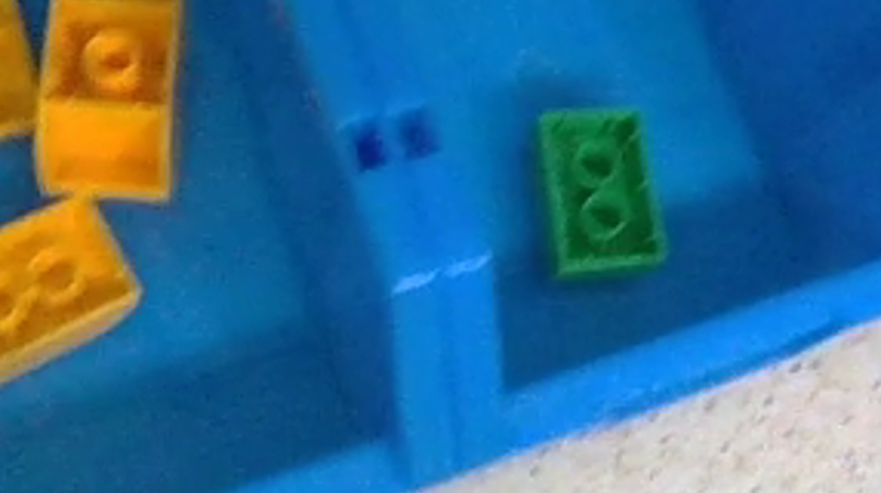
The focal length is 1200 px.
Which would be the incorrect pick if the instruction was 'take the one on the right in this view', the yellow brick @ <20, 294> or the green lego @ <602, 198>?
The yellow brick

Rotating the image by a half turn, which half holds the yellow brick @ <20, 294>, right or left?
Right

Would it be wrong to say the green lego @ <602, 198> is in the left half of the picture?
Yes

